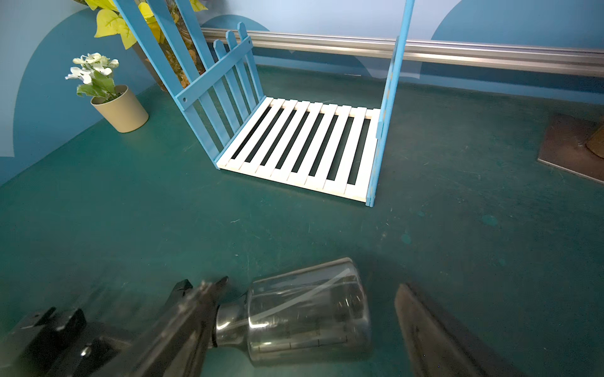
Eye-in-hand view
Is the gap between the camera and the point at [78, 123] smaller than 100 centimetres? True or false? true
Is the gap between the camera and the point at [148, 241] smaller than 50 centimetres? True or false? true
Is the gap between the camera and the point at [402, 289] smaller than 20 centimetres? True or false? true
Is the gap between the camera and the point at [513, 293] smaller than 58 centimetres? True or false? true
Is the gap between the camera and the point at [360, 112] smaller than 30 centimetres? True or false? false
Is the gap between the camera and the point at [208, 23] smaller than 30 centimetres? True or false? false
